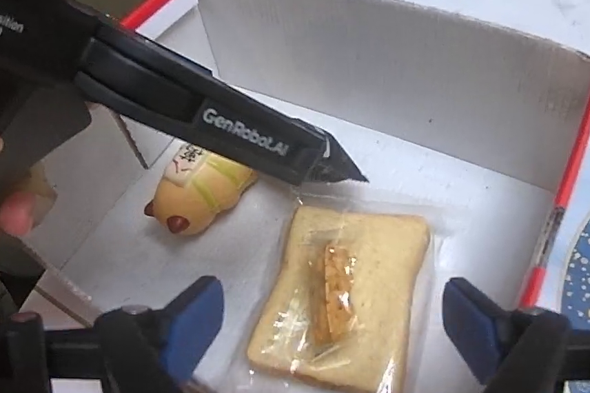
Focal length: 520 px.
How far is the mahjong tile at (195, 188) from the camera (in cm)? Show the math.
Real span ≈ 4.7 cm
Endpoints: (166, 166), (226, 212)
Span in the image = √((226 - 166)² + (212 - 166)²) = 76 px
Distance from the camera = focal length × real span / span in the image = 520 × 4.7 / 76 = 32.2 cm
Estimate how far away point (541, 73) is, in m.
0.25
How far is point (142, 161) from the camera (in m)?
0.35
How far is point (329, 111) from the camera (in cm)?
37.0
